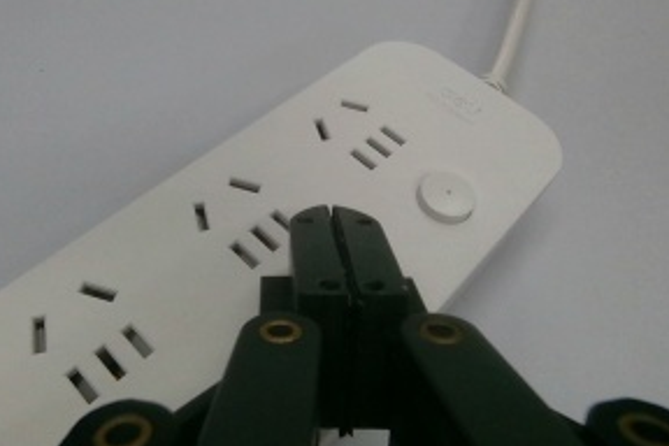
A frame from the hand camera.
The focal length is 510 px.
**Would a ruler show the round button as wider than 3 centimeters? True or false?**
false

